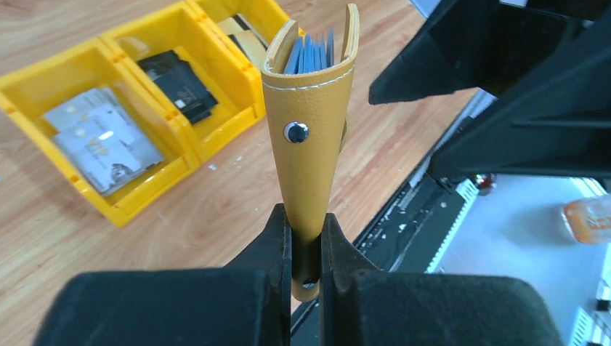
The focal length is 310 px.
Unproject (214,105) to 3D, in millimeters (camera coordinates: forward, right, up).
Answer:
(455, -131, 97)

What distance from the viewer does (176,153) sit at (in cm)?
40.9

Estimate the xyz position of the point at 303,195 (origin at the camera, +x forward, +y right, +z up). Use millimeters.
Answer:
(101, -1, -7)

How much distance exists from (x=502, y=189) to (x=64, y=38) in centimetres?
81.5

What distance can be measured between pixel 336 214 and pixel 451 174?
37.4cm

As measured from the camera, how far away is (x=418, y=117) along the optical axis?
2.073ft

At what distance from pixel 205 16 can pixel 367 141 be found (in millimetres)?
323

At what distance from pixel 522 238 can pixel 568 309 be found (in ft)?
0.57

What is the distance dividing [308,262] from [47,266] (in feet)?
1.21

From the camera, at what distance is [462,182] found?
62.4cm

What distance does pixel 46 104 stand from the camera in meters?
0.36

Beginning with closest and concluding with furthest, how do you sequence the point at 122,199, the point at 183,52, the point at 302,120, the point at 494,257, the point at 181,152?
the point at 302,120, the point at 122,199, the point at 181,152, the point at 183,52, the point at 494,257

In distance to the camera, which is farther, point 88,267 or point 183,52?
point 183,52

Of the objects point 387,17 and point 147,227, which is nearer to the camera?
point 147,227

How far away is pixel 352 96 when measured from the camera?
58.1 cm

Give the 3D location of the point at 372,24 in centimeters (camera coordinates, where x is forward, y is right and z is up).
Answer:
(66.1, 14.1, 31.4)

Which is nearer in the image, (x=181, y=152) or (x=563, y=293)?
(x=181, y=152)

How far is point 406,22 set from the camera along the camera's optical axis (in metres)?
0.71

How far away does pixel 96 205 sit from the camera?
0.32 metres

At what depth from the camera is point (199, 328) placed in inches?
1.21

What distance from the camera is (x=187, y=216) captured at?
1.352 ft

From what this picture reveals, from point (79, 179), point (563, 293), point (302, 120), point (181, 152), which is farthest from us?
point (563, 293)

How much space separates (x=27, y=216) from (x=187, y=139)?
192mm
